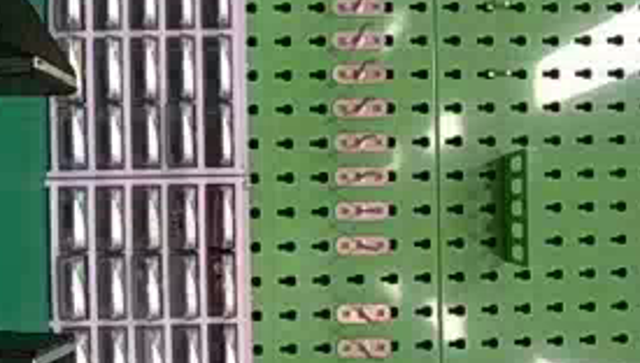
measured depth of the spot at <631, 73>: 78.2 cm.
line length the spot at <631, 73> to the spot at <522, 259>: 33.8 cm.
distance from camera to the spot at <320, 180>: 74.9 cm.
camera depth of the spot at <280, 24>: 74.4 cm.
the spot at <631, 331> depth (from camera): 75.8 cm.
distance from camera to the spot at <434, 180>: 74.8 cm.
